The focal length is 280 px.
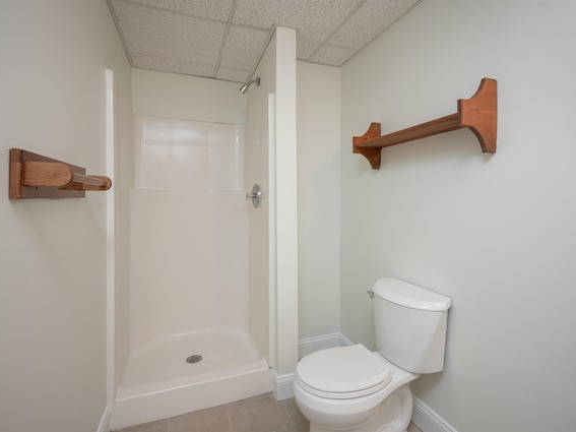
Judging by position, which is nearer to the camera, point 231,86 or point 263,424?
point 263,424

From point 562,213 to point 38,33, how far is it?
164 centimetres

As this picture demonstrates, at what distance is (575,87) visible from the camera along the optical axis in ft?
2.72

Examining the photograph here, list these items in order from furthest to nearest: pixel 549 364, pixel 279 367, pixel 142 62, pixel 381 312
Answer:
1. pixel 142 62
2. pixel 279 367
3. pixel 381 312
4. pixel 549 364

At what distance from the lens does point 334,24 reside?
1.62 metres

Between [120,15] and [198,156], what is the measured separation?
3.32ft

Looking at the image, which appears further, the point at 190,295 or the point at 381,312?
the point at 190,295

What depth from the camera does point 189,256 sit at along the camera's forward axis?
7.85 feet

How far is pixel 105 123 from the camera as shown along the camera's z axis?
144 cm

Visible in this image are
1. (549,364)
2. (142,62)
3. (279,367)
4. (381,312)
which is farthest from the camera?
(142,62)

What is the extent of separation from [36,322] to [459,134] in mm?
1626

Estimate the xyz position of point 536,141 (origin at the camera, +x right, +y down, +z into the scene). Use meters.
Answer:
(0.85, -0.25, 0.93)

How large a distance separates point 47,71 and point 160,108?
146 cm

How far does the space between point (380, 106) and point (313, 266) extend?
119 centimetres

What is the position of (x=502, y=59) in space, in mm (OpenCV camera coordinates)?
(812, -591, 1034)

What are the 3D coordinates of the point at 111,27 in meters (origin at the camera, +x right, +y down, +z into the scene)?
(-0.93, -1.00, 1.56)

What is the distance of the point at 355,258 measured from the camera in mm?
1990

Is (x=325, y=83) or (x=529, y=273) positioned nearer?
(x=529, y=273)

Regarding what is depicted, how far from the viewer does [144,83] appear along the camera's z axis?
2.21 meters

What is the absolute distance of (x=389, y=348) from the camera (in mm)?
1351

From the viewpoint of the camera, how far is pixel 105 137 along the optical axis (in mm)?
1447

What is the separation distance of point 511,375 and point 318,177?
154 centimetres

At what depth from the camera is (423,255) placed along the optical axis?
1399mm
